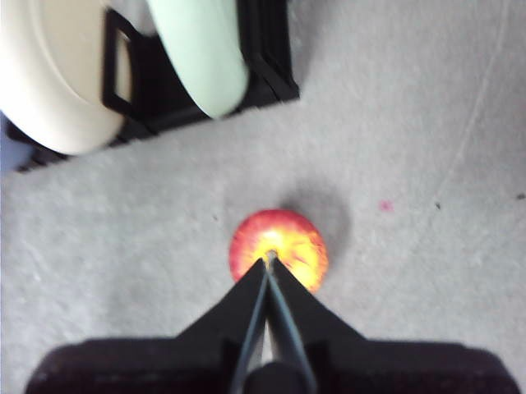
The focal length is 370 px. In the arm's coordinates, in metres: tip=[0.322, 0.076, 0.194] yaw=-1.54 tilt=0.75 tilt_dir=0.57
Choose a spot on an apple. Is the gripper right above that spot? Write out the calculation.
Apple: pixel (279, 249)
Spot straight below the gripper: (365, 282)
Offset right in the image ≈ -0.048 m
Offset up in the image ≈ 0.021 m
Image right, in the arm's axes = (cos(yaw), sin(yaw)) = (cos(-1.54), sin(-1.54)) = (0.031, -1.000)
Image up, in the arm's axes = (-sin(yaw), cos(yaw)) = (1.000, 0.031)
Move = offset right × image right + offset up × image up = -0.048 × (0.031, -1.000) + 0.021 × (1.000, 0.031) = (0.020, 0.049) m
New position = tip + move = (0.322, 0.076) + (0.020, 0.049) = (0.342, 0.125) m
Length of the move = √(0.020² + 0.049²) = 0.053 m
Lined up (within 0.02 m)? 0.053 ≥ 0.02, so no
